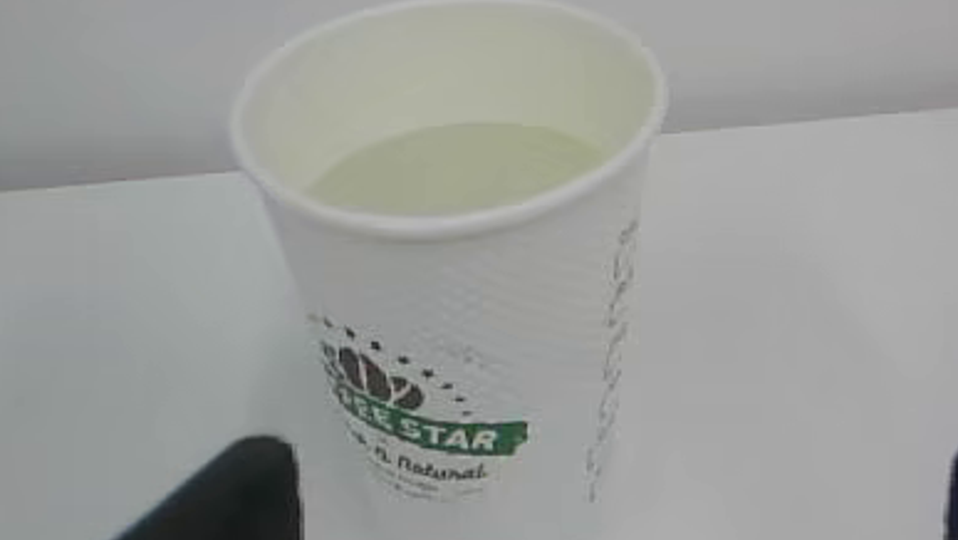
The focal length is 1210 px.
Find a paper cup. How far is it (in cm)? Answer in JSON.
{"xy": [471, 330], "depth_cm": 21.8}
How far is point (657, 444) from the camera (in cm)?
31.6
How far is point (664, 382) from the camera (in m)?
0.335
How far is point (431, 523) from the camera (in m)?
0.265
